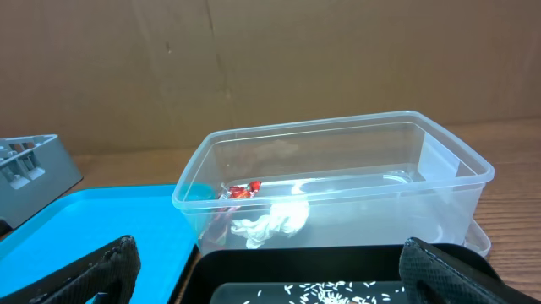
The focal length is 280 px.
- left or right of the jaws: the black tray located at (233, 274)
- left
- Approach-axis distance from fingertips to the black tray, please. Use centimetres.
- about 14 cm
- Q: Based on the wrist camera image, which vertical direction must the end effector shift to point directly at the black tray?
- down
